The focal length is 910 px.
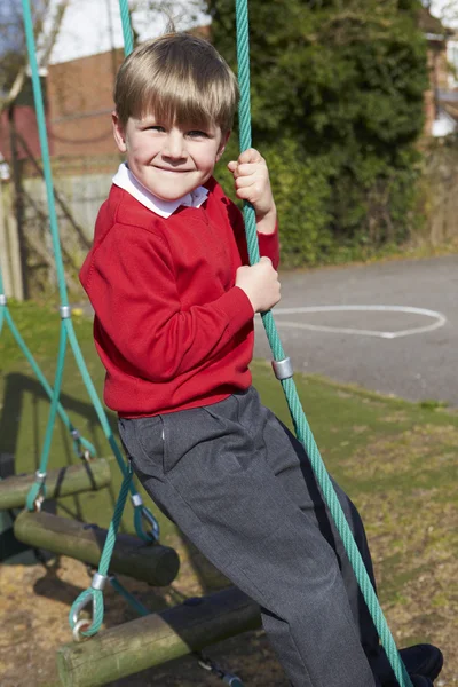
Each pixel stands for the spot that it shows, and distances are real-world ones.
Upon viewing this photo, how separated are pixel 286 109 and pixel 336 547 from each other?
13487 millimetres

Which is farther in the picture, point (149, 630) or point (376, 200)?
point (376, 200)

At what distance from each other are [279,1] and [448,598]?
1318 cm

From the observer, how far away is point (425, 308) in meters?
10.1

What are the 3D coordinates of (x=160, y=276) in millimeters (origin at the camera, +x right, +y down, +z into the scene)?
(-142, -140, 1902)

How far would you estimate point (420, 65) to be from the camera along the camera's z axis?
1627 centimetres

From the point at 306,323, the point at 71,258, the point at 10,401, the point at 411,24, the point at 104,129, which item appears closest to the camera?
the point at 10,401

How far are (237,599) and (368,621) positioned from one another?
1.50 feet

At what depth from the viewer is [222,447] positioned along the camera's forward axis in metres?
1.98

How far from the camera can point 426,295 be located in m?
11.1

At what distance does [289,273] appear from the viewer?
1502 centimetres

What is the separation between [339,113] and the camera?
15.3 meters

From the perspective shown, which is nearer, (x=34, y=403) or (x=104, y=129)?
(x=34, y=403)

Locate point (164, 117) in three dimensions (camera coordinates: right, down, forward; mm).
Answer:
(-136, -475, 1914)

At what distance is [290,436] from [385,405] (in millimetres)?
3720

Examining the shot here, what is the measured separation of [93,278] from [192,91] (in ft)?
1.49

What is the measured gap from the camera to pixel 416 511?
3.99 m

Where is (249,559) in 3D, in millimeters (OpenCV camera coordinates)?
(43, 466, 1971)

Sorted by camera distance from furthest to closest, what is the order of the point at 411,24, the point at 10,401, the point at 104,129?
1. the point at 104,129
2. the point at 411,24
3. the point at 10,401

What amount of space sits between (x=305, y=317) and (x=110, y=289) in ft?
27.0

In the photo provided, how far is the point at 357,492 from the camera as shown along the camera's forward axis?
14.0ft

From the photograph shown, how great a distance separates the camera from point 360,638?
208 cm

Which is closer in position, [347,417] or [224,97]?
[224,97]
